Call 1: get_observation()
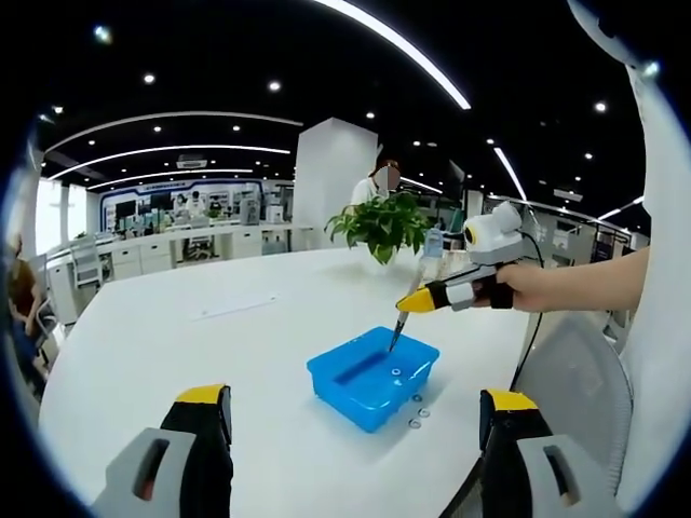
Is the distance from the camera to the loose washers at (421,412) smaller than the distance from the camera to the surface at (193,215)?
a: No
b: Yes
b
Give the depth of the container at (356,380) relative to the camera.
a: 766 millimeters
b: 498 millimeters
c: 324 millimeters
c
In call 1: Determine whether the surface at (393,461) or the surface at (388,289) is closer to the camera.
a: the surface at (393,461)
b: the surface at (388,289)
a
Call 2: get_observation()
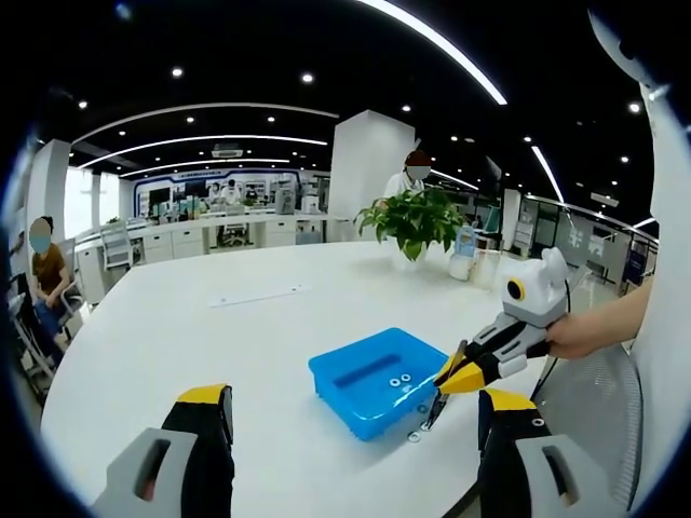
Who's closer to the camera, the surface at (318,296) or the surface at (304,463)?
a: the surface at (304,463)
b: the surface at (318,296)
a
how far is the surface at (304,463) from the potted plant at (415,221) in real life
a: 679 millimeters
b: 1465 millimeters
a
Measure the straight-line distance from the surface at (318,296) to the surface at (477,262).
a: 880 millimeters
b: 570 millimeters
b
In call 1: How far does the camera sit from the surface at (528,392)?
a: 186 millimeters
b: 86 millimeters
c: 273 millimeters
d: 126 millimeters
c
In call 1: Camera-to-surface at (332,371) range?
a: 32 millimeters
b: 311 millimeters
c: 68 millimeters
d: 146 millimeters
b
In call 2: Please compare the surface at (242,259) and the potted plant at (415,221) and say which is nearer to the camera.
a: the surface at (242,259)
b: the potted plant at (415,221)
b
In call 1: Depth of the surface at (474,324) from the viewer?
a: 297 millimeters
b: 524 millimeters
b
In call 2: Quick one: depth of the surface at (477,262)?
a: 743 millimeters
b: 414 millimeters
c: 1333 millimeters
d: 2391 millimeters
a
